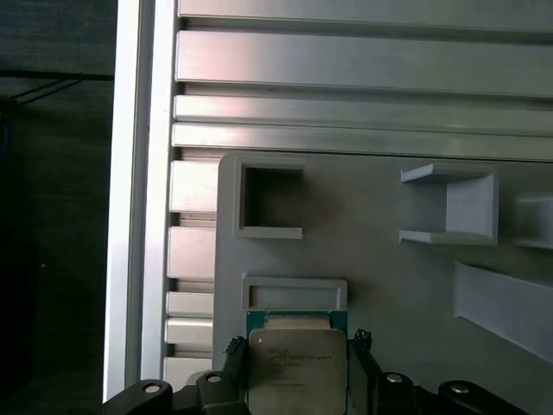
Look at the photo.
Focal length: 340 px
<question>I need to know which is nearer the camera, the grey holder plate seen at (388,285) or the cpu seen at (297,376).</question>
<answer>cpu</answer>
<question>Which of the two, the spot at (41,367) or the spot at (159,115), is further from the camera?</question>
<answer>spot at (41,367)</answer>
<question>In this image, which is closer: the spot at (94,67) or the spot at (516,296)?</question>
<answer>spot at (516,296)</answer>
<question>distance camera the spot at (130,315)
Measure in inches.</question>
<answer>8.3</answer>
